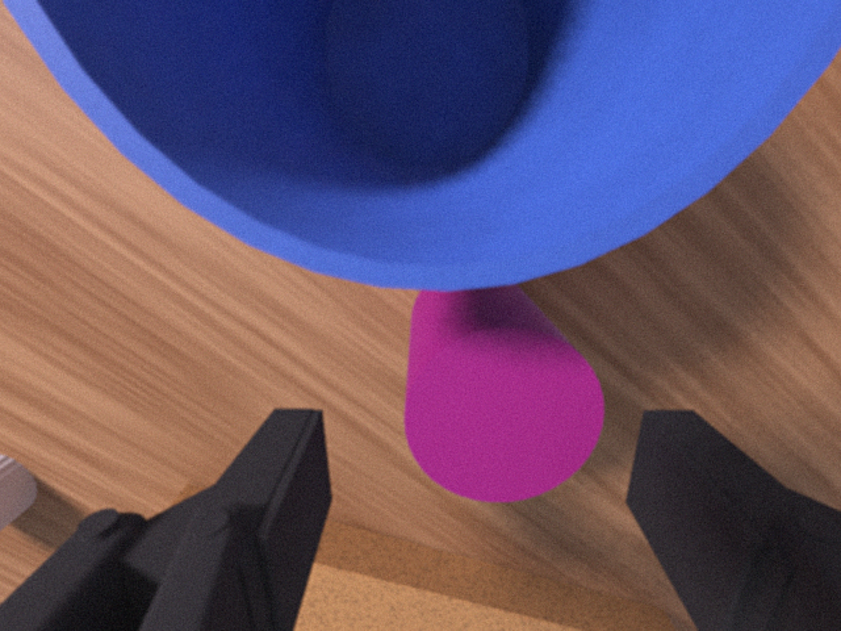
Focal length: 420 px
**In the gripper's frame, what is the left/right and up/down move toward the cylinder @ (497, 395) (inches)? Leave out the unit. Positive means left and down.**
[-0.1, -0.6]

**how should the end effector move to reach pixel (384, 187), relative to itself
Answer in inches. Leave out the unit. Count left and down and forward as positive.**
[0.8, -2.1, 0.7]

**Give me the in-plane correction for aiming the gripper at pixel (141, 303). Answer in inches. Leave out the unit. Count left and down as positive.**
[4.4, -0.5]

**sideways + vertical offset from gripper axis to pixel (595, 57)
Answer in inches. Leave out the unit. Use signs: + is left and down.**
[-0.9, -3.1]

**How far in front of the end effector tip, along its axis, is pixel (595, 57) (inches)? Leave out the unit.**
1.0

